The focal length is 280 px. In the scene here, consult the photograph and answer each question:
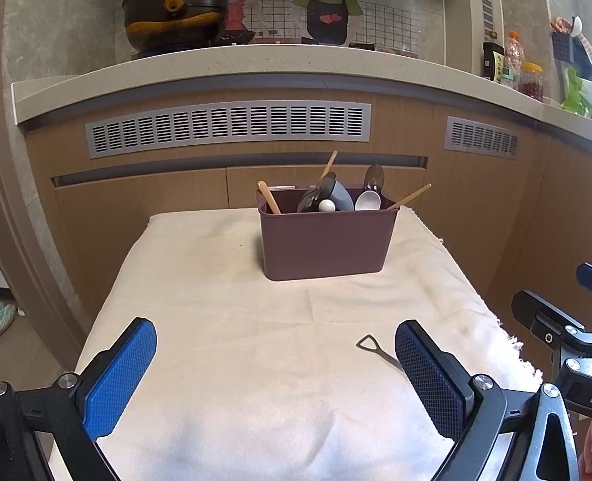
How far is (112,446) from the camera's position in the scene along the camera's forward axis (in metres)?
0.166

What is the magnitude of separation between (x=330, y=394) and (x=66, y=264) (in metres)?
0.762

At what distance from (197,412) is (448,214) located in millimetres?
700

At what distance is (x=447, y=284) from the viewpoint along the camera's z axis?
37.6cm

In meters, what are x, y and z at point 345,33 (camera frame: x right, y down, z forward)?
(0.206, -0.790, 0.870)

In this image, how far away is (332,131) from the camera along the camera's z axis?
52.9 cm

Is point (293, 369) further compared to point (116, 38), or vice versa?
point (116, 38)

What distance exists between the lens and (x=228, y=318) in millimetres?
330

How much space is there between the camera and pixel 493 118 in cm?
53.8

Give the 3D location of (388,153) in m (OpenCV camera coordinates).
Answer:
(0.201, -0.184, 0.564)

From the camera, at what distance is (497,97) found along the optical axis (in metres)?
0.483

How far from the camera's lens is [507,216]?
69.8 centimetres

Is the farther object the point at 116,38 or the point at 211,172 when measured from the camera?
the point at 116,38

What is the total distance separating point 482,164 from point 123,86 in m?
0.831

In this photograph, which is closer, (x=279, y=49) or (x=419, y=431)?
(x=419, y=431)

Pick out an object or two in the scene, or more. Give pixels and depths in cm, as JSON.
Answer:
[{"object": "bench", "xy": [227, 293], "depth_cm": 36.7}, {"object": "shovel spoon", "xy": [370, 346], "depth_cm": 29.9}]

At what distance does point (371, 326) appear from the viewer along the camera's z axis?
32.4cm

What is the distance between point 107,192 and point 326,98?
50.5 cm
